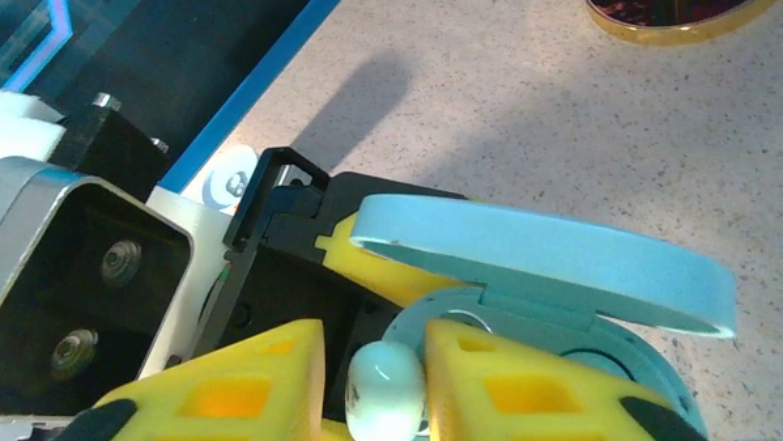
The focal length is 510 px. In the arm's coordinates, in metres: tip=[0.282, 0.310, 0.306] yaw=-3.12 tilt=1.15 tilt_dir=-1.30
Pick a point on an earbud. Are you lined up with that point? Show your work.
Earbud: pixel (386, 380)
Spot straight below the gripper: (374, 346)
Error right in the picture ≈ 0.002 m
Error up in the picture ≈ -0.006 m
Picture right, in the arm's axes = (cos(yaw), sin(yaw)) = (cos(-3.12), sin(-3.12)) = (-1.000, -0.022)
Picture up, in the arm's axes = (-sin(yaw), cos(yaw)) = (0.022, -1.000)
Move = error right · picture right + error up · picture up = 0.002 · (-1.000, -0.022) + (-0.006) · (0.022, -1.000) = (-0.002, 0.006) m
New position = tip + move = (0.282, 0.310) + (-0.002, 0.006) = (0.280, 0.316) m
Distance to move = √((-0.002)² + 0.006²) = 0.006 m
Lined up (within 0.02 m)? 0.006 < 0.02, so yes
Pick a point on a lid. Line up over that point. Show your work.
Lid: pixel (537, 258)
Spot straight below the gripper: (374, 346)
Error right in the picture ≈ 0.035 m
Error up in the picture ≈ 0.001 m
Picture right, in the arm's axes = (cos(yaw), sin(yaw)) = (cos(-3.12), sin(-3.12)) = (-1.000, -0.022)
Picture up, in the arm's axes = (-sin(yaw), cos(yaw)) = (0.022, -1.000)
Move = error right · picture right + error up · picture up = 0.035 · (-1.000, -0.022) + 0.001 · (0.022, -1.000) = (-0.035, -0.002) m
New position = tip + move = (0.282, 0.310) + (-0.035, -0.002) = (0.247, 0.308) m
Distance to move = √((-0.035)² + (-0.002)²) = 0.035 m
Already lined up (within 0.02 m)? 0.035 ≥ 0.02, so no
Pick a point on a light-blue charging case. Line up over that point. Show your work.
Light-blue charging case: pixel (598, 275)
Spot straight below the gripper: (374, 346)
Error right in the picture ≈ 0.041 m
Error up in the picture ≈ -0.002 m
Picture right, in the arm's axes = (cos(yaw), sin(yaw)) = (cos(-3.12), sin(-3.12)) = (-1.000, -0.022)
Picture up, in the arm's axes = (-sin(yaw), cos(yaw)) = (0.022, -1.000)
Move = error right · picture right + error up · picture up = 0.041 · (-1.000, -0.022) + (-0.002) · (0.022, -1.000) = (-0.041, 0.001) m
New position = tip + move = (0.282, 0.310) + (-0.041, 0.001) = (0.241, 0.311) m
Distance to move = √((-0.041)² + 0.001²) = 0.041 m
Already lined up (within 0.02 m)? 0.041 ≥ 0.02, so no
